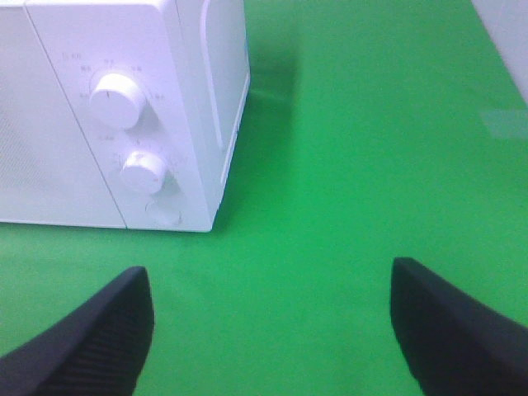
Operator: Is the microwave oven seen at (124, 92) positioned less than 21 inches from the arm's fingertips? Return a boolean.
Robot: true
